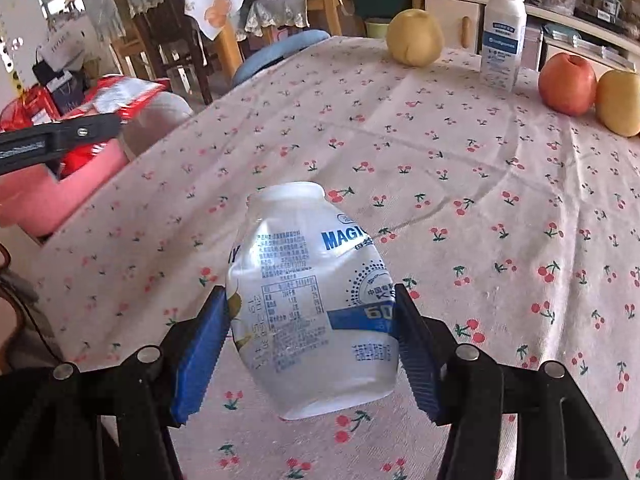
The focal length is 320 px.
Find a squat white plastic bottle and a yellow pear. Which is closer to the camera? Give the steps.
Squat white plastic bottle: at (310, 309), depth ~ 9.3 cm
Yellow pear: at (414, 38), depth ~ 33.4 cm
Comparison: 9.3 < 33.4
Closer: squat white plastic bottle
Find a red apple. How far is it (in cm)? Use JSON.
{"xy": [567, 84], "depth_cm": 23.2}
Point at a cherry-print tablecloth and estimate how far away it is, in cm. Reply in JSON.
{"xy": [515, 201], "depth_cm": 19.1}
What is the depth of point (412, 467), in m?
0.10
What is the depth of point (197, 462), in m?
0.11
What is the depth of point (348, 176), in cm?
23.3
